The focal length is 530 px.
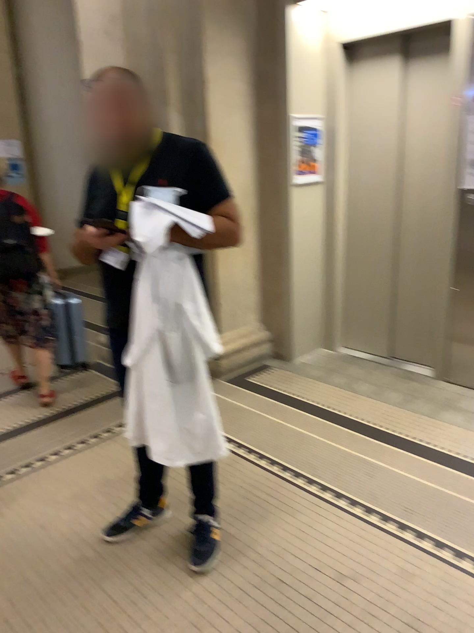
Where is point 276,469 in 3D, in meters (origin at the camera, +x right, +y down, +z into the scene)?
(0.19, 0.77, 2.62)

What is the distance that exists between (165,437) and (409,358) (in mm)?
2612

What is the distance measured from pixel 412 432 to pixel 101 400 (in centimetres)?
195

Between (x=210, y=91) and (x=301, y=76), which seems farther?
(x=301, y=76)

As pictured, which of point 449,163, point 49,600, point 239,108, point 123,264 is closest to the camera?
point 123,264

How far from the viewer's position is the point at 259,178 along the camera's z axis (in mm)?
3691

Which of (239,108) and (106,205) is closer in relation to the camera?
(106,205)

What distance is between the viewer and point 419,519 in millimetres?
2219

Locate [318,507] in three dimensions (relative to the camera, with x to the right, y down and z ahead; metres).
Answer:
(0.36, 0.85, 2.33)

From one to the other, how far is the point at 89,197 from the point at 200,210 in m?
0.43

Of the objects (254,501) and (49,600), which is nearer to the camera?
(49,600)

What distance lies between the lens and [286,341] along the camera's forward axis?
4027mm

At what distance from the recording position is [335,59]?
362 centimetres

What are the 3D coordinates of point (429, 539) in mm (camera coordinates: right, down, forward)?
(766, 896, 2107)

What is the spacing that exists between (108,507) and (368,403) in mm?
1685

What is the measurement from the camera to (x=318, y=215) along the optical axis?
12.7 feet

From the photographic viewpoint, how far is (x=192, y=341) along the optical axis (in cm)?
176

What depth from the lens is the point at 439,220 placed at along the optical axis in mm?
3473

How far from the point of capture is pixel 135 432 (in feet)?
5.90

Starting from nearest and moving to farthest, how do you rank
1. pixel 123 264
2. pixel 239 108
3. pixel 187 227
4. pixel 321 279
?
1. pixel 187 227
2. pixel 123 264
3. pixel 239 108
4. pixel 321 279

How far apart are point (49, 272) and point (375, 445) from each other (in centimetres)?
230

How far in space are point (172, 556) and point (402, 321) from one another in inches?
96.7

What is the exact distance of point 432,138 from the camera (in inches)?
133
